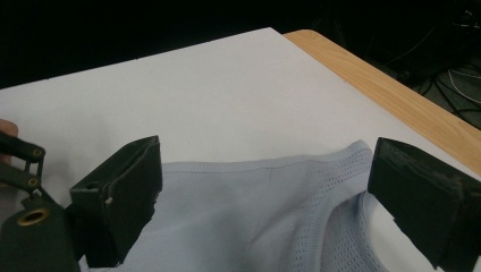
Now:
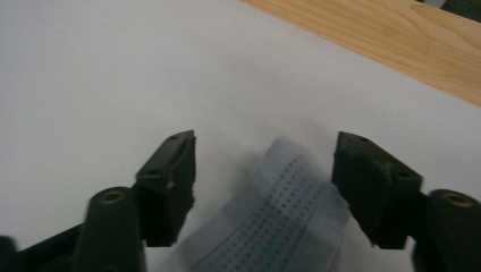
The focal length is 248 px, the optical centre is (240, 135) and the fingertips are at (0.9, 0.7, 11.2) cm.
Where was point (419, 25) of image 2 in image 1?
[460, 133]
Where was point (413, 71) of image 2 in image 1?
[449, 154]
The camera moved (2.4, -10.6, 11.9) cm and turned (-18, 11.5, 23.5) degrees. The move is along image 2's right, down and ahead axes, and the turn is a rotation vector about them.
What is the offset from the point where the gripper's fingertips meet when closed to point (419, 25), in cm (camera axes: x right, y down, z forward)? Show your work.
Match in image 1: (460, 133)
Lens distortion: small
Without the rotation = (460, 133) rotated by (18, -11.5, -23.5) degrees = (369, -17)
Disparity in x = 369 - 419 = -50 px
Pixels from centre = 369 - 240 = 129 px
Depth = (focal length * move right - pixels from centre * move ahead) / disparity = (248 * 2.4 - 129 * 11.9) / (-50) = (595.2 - 1535.1) / (-50) = -939.9 / (-50) = 18.8 cm
Right of the camera ≈ 13.7 cm
Down from the camera ≈ -8.5 cm
From the fingertips = (right, down, depth) - fingertips = (13.7, -8.5, 18.8) - (0.9, 0.7, 11.2) = (12.8, -9.2, 7.6) cm
Would closing now pinch that exact spot? no
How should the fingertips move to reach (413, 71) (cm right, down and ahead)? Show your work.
Match in image 1: (449, 154)
Lens distortion: small
Without the rotation = (449, 154) rotated by (18, -11.5, -23.5) degrees = (364, 8)
Disparity in y = 8 - 71 = -63 px
Pixels from centre = 8 - 135 = -127 px
Depth = (focal length * move down - pixels from centre * move ahead) / disparity = (248 * (-10.6) - (-127) * 11.9) / (-63) = (-2628.8 - (-1511.3)) / (-63) = -1117.5 / (-63) = 17.7 cm
Right of the camera ≈ 12.5 cm
Down from the camera ≈ -4.6 cm
From the fingertips = (right, down, depth) - fingertips = (12.5, -4.6, 17.7) - (0.9, 0.7, 11.2) = (11.6, -5.3, 6.5) cm
Would closing now pinch that exact spot? no
